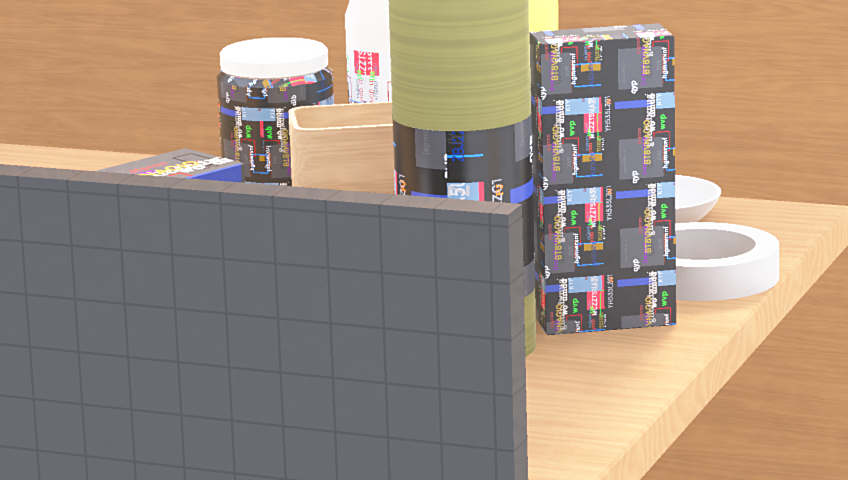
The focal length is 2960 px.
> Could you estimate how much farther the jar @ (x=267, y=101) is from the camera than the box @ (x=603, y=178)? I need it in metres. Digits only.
0.34
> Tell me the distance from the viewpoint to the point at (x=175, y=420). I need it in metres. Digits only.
1.58
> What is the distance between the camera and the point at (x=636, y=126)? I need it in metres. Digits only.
1.90
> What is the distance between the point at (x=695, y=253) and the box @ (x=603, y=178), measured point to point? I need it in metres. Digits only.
0.19
